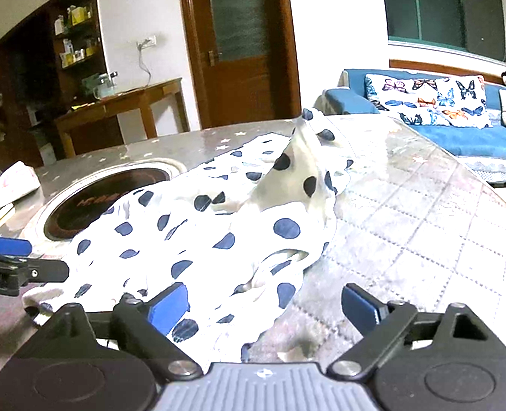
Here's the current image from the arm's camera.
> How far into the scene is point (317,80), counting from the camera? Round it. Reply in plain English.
Point (317,80) sits about 2.0m away.
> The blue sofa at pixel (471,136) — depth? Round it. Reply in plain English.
Looks like 1.4m.
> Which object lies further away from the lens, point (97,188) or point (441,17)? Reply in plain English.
My answer is point (441,17).
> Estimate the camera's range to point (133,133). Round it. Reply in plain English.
2.4m, roughly.
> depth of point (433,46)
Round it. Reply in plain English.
Approximately 2.2m.
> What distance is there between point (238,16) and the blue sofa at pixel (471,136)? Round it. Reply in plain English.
roughly 2.1m
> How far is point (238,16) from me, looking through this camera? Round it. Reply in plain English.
Roughly 2.0m.
